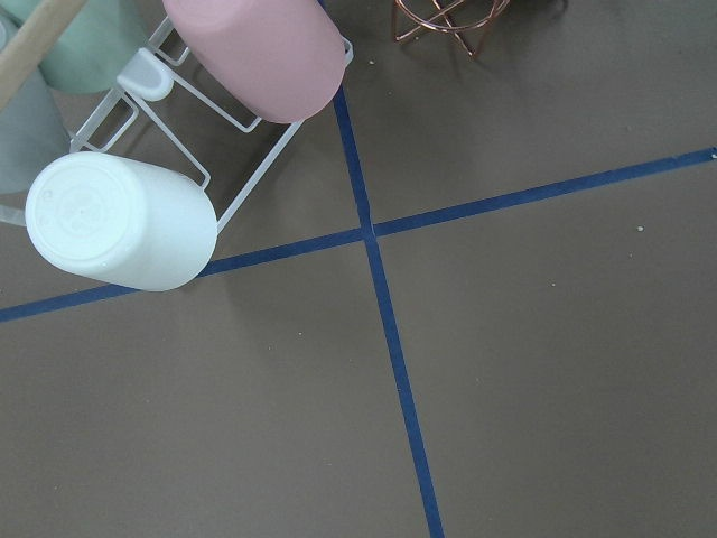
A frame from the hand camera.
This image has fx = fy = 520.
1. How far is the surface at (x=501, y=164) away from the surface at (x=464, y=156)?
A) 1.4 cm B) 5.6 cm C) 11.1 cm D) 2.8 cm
D)
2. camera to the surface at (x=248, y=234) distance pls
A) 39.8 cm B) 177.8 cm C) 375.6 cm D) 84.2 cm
A)
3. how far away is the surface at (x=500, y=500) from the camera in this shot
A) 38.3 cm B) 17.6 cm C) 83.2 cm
A)
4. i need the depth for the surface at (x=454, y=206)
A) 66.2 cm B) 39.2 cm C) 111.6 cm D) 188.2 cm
B)
